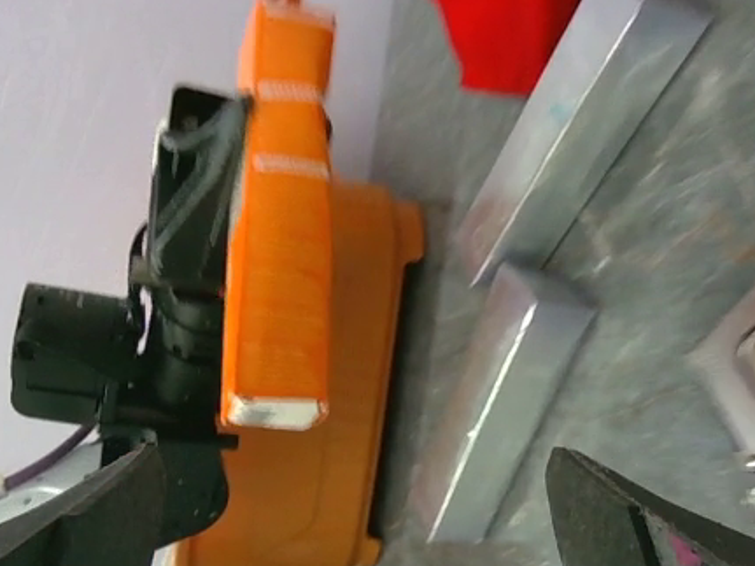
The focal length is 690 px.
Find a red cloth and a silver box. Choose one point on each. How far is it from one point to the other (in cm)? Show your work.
Red cloth: pixel (505, 0), depth ≈ 40.6 cm
Silver box: pixel (626, 42), depth ≈ 28.9 cm
Gap in the image plane ≈ 8.6 cm
Depth gap = 40.6 - 28.9 = 11.7 cm
Straight-line distance = √(gap in the image plane² + depth gap²) = √(8.6² + 11.7²) = 14.5 cm
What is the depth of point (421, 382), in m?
0.540
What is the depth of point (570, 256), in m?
0.370
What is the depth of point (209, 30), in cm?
70.0
